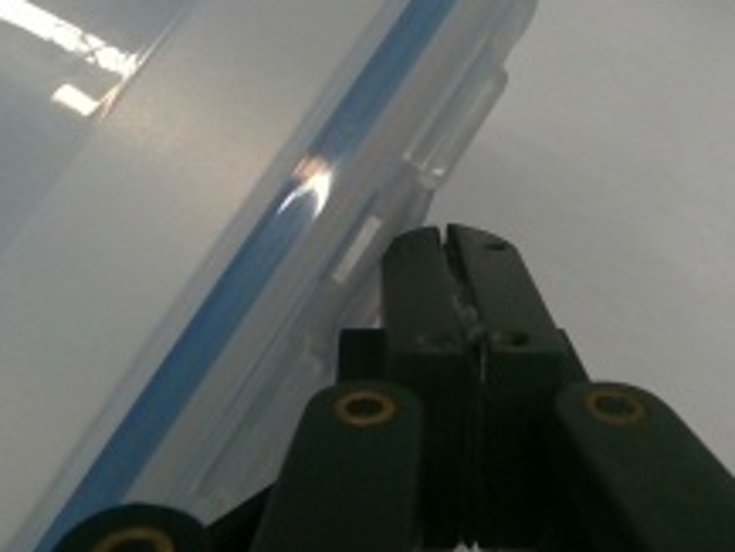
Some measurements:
### Tell me the distance from the viewpoint to pixel 123,1. I need it in inches. A rough figure will do.
7

### how about pixel 1,455, is it farther than 10 inches from the camera
Answer yes or no.
No

### How much farther off is pixel 584,194 than pixel 360,516 in inches? A rough figure will do.
4

### Tell me the distance between pixel 360,516 and pixel 347,25. I need it in inches. A rough figure will do.
5

### How far is pixel 347,25 from where the picture was taken in inches? A rough figure will do.
7

